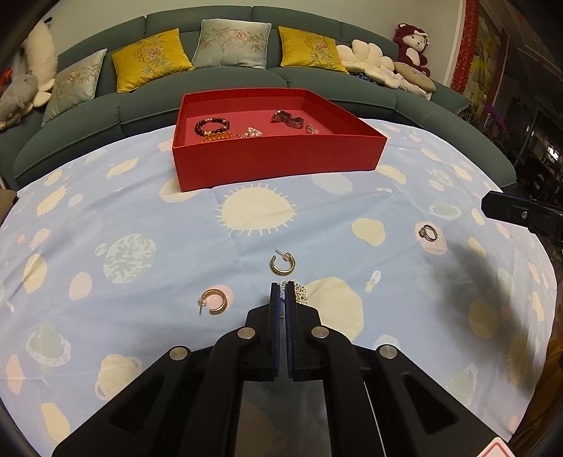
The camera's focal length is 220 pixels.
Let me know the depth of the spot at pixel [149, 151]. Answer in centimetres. 24.9 centimetres
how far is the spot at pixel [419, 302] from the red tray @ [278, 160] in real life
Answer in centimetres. 18.2 centimetres
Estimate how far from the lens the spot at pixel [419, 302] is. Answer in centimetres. 14.2 centimetres
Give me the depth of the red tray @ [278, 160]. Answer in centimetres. 20.7 centimetres
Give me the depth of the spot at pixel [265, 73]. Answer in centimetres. 79.5 centimetres
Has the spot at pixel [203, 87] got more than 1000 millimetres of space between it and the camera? nope
